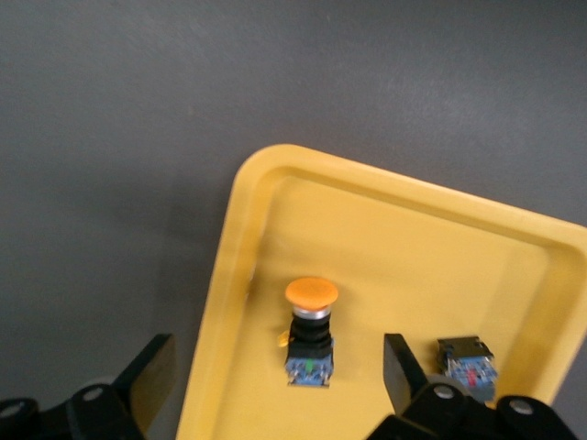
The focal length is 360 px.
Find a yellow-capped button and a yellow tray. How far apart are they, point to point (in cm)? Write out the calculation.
Yellow-capped button: at (313, 292), depth ≈ 26.0 cm
Yellow tray: at (428, 261), depth ≈ 27.2 cm
Gap in the image plane ≈ 9.2 cm
Depth gap = 27.2 - 26.0 = 1.2 cm
Straight-line distance = sqrt(gap in the image plane^2 + depth gap^2) = sqrt(9.2^2 + 1.2^2) = 9.3 cm
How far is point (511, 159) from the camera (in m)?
0.253
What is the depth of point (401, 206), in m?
0.264
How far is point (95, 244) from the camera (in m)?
0.292
